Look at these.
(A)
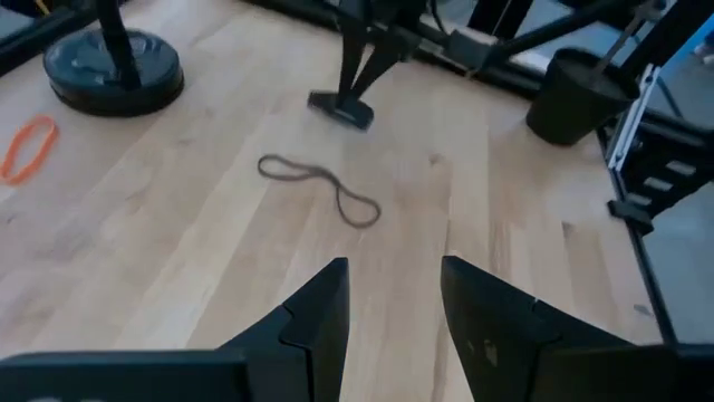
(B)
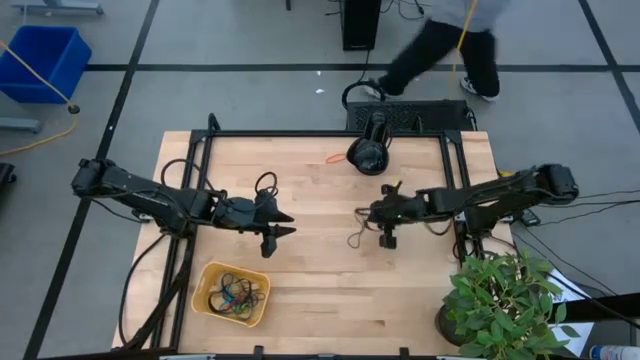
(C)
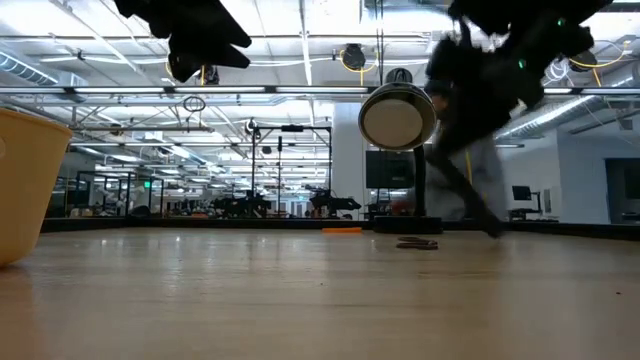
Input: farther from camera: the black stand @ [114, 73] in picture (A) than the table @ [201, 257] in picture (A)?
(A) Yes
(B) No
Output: (A) Yes
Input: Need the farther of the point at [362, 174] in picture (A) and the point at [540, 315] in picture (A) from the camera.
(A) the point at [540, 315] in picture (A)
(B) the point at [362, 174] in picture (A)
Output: (B) the point at [362, 174] in picture (A)
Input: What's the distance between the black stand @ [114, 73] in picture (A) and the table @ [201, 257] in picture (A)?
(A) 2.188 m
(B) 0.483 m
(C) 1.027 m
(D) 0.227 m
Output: (D) 0.227 m
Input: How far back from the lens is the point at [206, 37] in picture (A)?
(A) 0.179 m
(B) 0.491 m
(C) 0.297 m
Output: (B) 0.491 m
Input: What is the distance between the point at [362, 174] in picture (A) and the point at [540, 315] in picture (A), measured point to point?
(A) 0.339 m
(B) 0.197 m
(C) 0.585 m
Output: (A) 0.339 m
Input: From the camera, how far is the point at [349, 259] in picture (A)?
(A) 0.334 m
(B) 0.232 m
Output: (A) 0.334 m
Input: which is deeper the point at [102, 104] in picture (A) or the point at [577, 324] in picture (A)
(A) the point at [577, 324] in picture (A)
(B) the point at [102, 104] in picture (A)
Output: (B) the point at [102, 104] in picture (A)
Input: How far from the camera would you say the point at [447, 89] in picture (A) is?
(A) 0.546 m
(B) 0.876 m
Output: (A) 0.546 m
